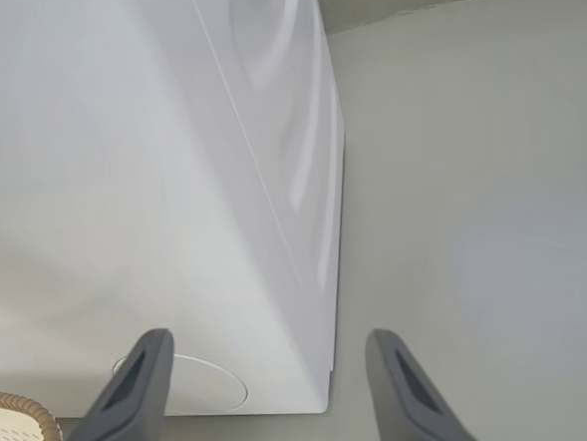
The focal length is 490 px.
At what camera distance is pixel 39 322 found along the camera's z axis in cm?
30.4

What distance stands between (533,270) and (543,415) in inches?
5.21

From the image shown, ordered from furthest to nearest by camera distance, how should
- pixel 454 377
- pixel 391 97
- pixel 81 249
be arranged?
pixel 391 97 > pixel 454 377 > pixel 81 249

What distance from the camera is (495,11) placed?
2.506ft

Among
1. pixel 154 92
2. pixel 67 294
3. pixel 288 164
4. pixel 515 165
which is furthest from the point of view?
pixel 515 165

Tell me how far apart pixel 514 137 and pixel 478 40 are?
22.4cm

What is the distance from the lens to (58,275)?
0.265 m

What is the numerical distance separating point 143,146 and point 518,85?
56.0cm

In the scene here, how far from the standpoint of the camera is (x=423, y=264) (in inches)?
18.72

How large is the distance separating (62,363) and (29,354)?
25 mm

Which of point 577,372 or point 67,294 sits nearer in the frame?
point 67,294

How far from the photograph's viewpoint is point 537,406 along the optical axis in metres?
0.355

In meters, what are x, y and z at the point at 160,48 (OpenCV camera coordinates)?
(-0.048, -0.062, 0.179)

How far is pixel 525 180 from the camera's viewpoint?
515 mm

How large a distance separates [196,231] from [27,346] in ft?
0.633

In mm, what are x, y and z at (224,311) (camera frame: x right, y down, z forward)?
(-39, 53, 276)

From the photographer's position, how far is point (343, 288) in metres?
0.481

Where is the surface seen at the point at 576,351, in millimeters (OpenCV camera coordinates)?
(215, 100, 377)

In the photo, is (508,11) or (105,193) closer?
(105,193)

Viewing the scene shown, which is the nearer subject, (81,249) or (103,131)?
(103,131)

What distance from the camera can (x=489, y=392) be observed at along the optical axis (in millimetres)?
371

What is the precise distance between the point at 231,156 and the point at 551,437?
29.5 centimetres

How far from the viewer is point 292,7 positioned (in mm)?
405
